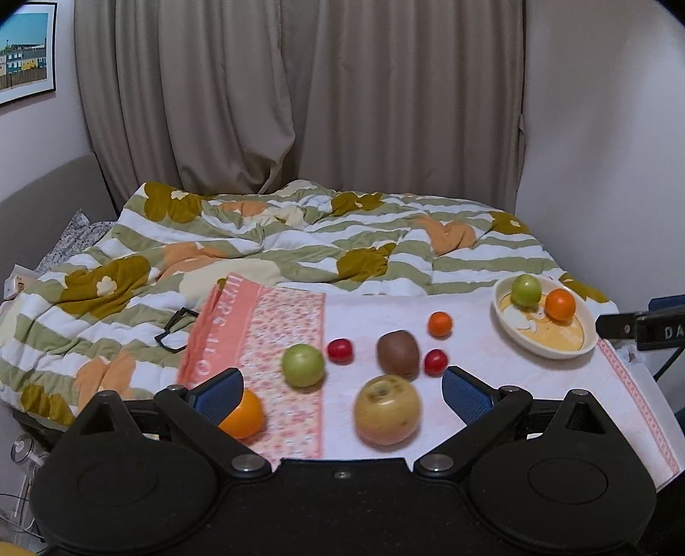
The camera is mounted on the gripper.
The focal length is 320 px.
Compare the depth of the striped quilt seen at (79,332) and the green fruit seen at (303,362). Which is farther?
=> The striped quilt
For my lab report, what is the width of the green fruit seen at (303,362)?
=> 50 millimeters
